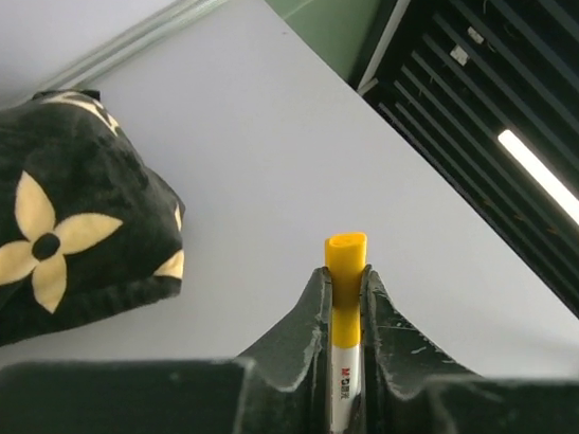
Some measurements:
- the spot at (252, 141) camera range: 32.6in
- sensor-to-spot at (494, 146) distance: 92.8in
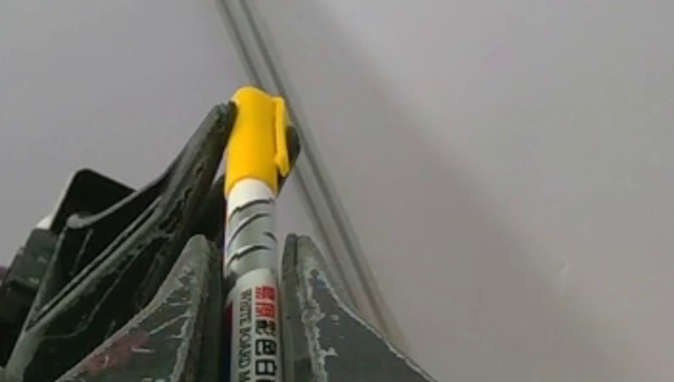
- the spot at (490, 369) camera range: 36.2in
- sensor-to-spot at (269, 148) distance: 7.2in
